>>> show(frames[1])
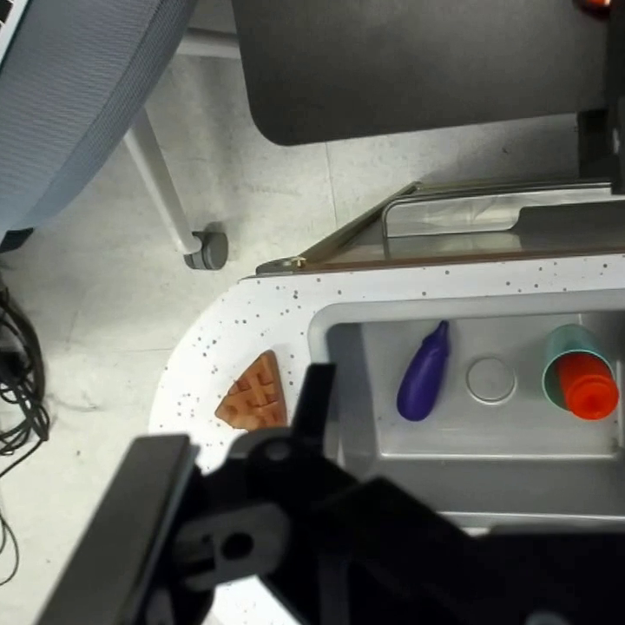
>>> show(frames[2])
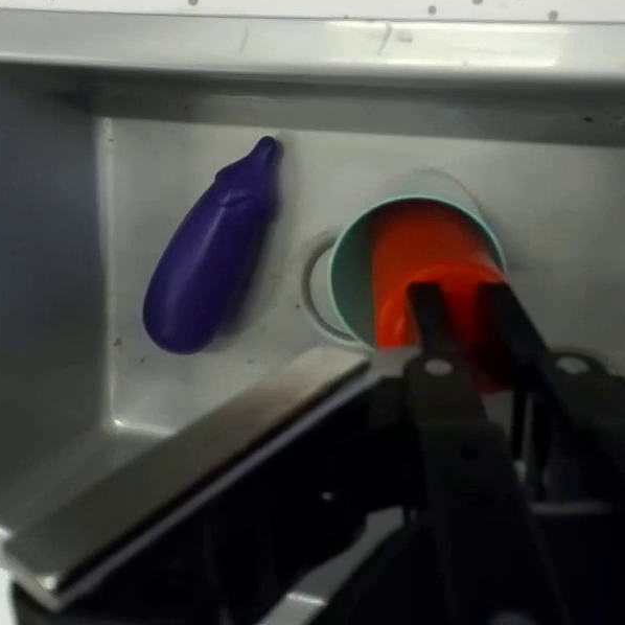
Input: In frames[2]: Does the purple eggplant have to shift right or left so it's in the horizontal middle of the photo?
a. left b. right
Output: b. right
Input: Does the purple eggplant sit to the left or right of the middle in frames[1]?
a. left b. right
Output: b. right
